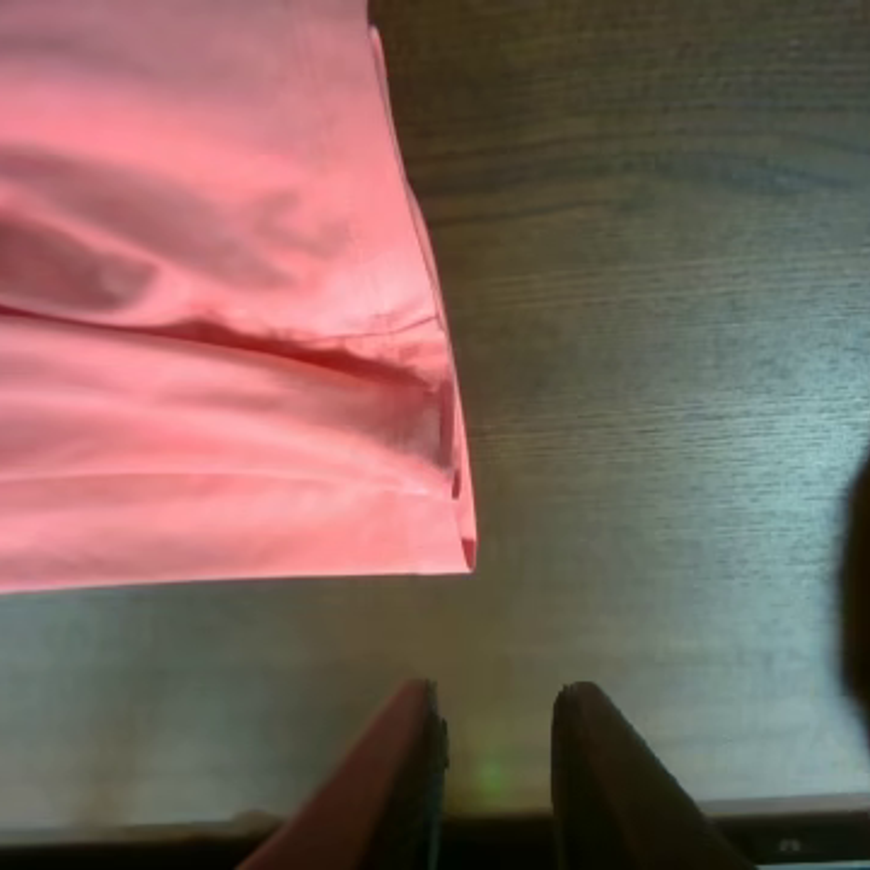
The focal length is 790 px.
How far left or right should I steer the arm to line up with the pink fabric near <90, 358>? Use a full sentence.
Taken left-right from the claw, the pink fabric near <90, 358> is located 13.3 cm left.
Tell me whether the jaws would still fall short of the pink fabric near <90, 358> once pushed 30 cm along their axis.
no
